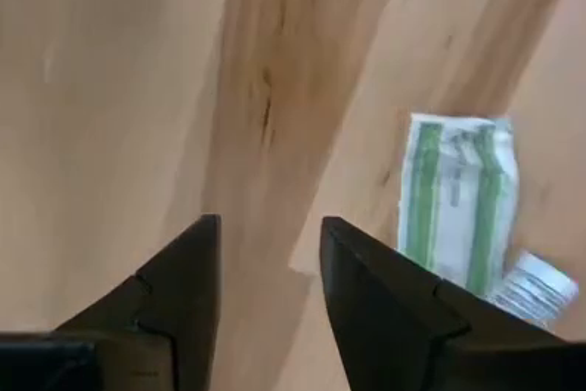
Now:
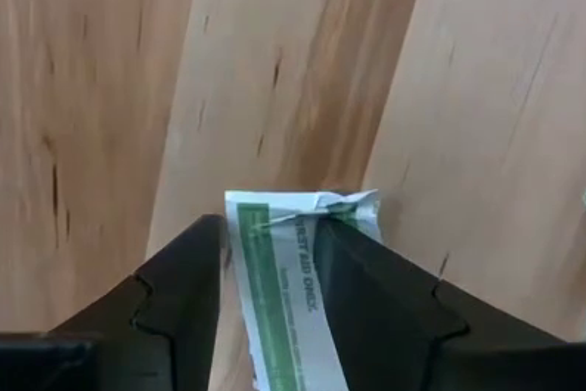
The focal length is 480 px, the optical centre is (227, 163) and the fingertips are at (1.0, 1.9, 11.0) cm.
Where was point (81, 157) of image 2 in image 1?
[292, 93]
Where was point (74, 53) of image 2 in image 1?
[300, 17]
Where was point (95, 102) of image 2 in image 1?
[308, 55]
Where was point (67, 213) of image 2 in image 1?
[272, 131]
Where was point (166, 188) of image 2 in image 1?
[350, 116]
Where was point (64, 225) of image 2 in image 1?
[268, 140]
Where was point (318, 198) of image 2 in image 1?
[473, 122]
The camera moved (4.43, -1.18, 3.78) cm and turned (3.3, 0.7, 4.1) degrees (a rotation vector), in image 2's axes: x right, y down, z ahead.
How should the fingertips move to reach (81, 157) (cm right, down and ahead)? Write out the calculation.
In image 1: (292, 93)
Lens distortion: small
Without the rotation = (292, 93) rotated by (-3.3, -0.7, -4.1) degrees = (281, 117)
Disparity in x = 281 - 81 = 200 px
Pixels from centre = 281 - 227 = 54 px
Depth = (focal length × move right - pixels from centre × move ahead) / disparity = (480 × 4.43 - 54 × 3.78) / 200 = (2126.4 - 204.12) / 200 = 1922.28 / 200 = 9.6 cm
Right of the camera = (x - centre x) × depth / focal length = (81 - 227) × 9.6 / 480 = -2.9 cm
Down from the camera = (y - centre y) × depth / focal length = (157 - 163) × 9.6 / 480 = -0.1 cm
From the fingertips = (right, down, depth) - fingertips = (-2.9, -0.1, 9.6) - (1.0, 1.9, 11.0) = (-3.9, -2.0, -1.4) cm
Would the fingertips close on that exact spot? no
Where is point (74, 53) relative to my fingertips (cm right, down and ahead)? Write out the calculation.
In image 1: (300, 17)
Lens distortion: small
Without the rotation = (300, 17) rotated by (-3.3, -0.7, -4.1) degrees = (283, 42)
Disparity in x = 283 - 74 = 209 px
Pixels from centre = 283 - 227 = 56 px
Depth = (focal length × move right - pixels from centre × move ahead) / disparity = (480 × 4.43 - 56 × 3.78) / 209 = (2126.4 - 211.68) / 209 = 1914.72 / 209 = 9.2 cm
Right of the camera = (x - centre x) × depth / focal length = (74 - 227) × 9.2 / 480 = -2.9 cm
Down from the camera = (y - centre y) × depth / focal length = (53 - 163) × 9.2 / 480 = -2.1 cm
From the fingertips = (right, down, depth) - fingertips = (-2.9, -2.1, 9.2) - (1.0, 1.9, 11.0) = (-3.9, -4.0, -1.8) cm
Would the fingertips close on that exact spot? no
